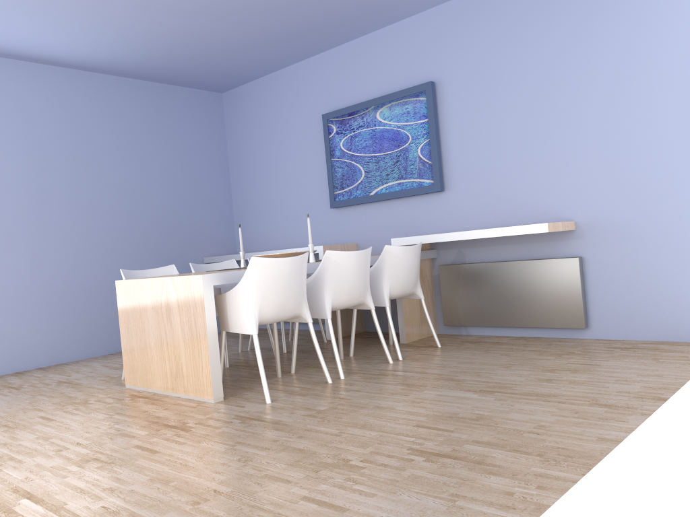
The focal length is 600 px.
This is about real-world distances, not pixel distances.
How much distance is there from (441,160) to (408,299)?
46.2 inches

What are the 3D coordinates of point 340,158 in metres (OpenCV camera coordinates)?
(-0.04, -0.94, 5.60)

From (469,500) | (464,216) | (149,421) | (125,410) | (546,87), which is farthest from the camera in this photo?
(464,216)

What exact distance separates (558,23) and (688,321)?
2.21 metres

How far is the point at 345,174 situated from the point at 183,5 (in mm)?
1982

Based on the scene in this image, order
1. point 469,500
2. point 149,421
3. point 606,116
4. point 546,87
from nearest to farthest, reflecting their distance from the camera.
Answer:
point 469,500 → point 149,421 → point 606,116 → point 546,87

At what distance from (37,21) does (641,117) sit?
437 centimetres

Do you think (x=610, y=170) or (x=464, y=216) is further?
(x=464, y=216)

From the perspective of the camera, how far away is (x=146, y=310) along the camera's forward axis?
3.73 meters

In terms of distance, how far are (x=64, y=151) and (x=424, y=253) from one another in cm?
341

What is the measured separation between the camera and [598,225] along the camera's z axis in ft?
13.6

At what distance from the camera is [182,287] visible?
3.45 meters

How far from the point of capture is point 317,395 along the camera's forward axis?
3.28m

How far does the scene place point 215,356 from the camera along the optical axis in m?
3.34

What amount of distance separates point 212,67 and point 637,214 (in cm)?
410

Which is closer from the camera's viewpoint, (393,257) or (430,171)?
(393,257)

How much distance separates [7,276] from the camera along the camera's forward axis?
5.06 metres

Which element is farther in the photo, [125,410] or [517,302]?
[517,302]

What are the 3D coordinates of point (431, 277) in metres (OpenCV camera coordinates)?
(0.73, 0.16, 5.06)

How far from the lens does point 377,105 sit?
5.26 metres

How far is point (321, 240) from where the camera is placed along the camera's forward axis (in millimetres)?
5942

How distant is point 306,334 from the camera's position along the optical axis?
5.77 meters

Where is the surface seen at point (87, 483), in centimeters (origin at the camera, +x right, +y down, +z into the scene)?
(-96, 84, 223)
